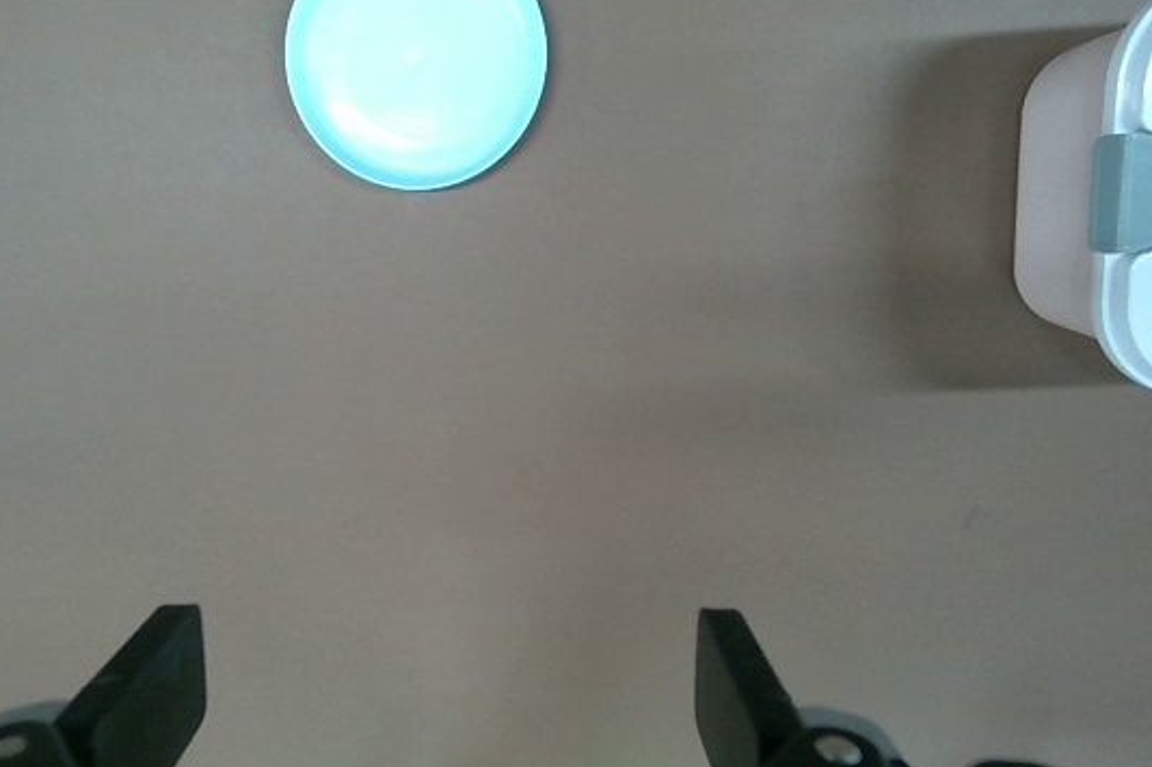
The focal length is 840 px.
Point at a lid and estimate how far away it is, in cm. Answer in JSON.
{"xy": [1135, 180], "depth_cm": 45.0}
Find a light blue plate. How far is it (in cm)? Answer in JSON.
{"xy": [416, 44], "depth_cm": 59.7}
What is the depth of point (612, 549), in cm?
66.5
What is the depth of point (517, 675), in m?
0.69
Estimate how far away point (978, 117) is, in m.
0.60
